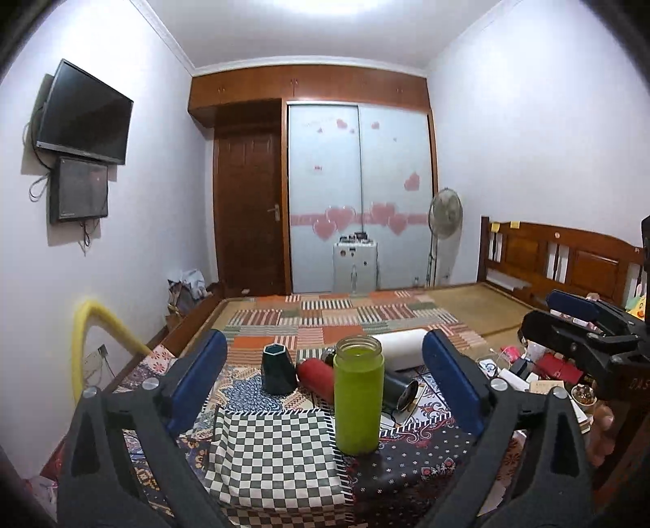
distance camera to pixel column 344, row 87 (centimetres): 206
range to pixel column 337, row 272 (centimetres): 207
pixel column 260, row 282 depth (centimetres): 301
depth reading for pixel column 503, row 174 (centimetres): 136
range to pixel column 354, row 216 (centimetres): 236
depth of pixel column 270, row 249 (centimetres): 294
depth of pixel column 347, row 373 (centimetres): 26
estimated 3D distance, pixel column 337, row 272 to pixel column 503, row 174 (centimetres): 154
